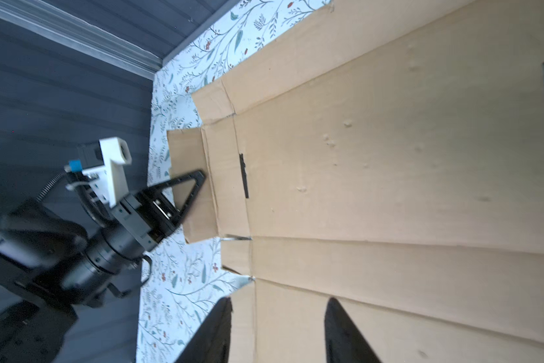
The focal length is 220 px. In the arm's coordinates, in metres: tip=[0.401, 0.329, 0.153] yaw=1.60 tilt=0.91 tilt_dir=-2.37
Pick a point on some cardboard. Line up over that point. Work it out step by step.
Cardboard: at (412, 208)
Going straight down, the gripper lands at: (376, 262)
Offset right in the picture ≈ 0.032 m
Offset up in the picture ≈ 0.044 m
Picture right, in the arm's axes = (cos(yaw), sin(yaw)) = (cos(1.60), sin(1.60)) = (-0.029, 1.000)
Picture up, in the arm's axes = (-sin(yaw), cos(yaw)) = (-1.000, -0.029)
Move = offset right × picture right + offset up × picture up = 0.032 × (-0.029, 1.000) + 0.044 × (-1.000, -0.029) = (-0.045, 0.031) m
New position = tip + move = (0.401, 0.329) + (-0.045, 0.031) = (0.356, 0.360) m
Distance to move = √((-0.045)² + 0.031²) = 0.055 m
Already lined up (within 0.02 m)? 0.055 ≥ 0.02, so no
